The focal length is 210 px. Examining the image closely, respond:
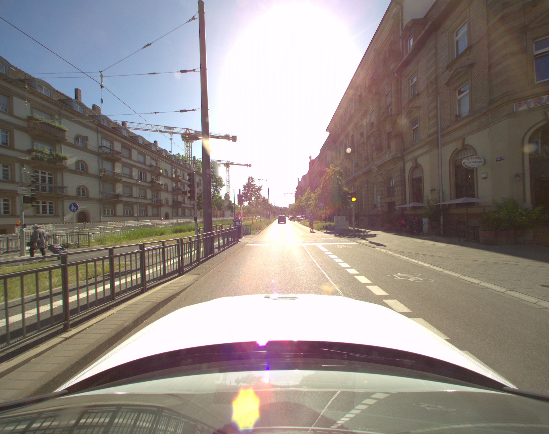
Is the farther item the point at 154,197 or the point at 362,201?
the point at 154,197

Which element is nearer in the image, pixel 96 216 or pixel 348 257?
pixel 348 257

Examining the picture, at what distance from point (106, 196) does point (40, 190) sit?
8.06m

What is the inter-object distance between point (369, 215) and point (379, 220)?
10.0ft

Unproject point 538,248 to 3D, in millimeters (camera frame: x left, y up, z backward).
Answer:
(-9683, -1215, -7650)

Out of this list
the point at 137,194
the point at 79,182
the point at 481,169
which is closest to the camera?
the point at 481,169

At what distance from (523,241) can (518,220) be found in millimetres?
959

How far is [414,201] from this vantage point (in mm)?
16361

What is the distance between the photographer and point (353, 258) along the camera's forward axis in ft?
23.6

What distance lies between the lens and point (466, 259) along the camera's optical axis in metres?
6.65

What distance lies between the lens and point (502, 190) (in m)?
9.53

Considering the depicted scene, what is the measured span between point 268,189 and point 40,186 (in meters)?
43.9

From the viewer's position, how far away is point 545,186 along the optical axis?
14990mm

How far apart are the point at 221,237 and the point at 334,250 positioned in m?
4.96

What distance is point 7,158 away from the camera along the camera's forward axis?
19.0 meters

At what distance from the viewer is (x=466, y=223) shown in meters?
11.6

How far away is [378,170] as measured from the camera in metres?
21.1

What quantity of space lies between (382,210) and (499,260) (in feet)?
50.2

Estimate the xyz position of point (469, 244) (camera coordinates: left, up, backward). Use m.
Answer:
(-8.44, -1.24, -9.09)

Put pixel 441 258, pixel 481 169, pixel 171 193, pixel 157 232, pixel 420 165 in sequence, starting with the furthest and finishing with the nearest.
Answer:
pixel 171 193 → pixel 157 232 → pixel 420 165 → pixel 481 169 → pixel 441 258

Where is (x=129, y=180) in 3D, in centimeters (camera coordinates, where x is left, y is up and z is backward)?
(2480, 590, -3432)

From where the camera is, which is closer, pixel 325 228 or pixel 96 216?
pixel 325 228

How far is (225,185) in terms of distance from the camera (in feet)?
251
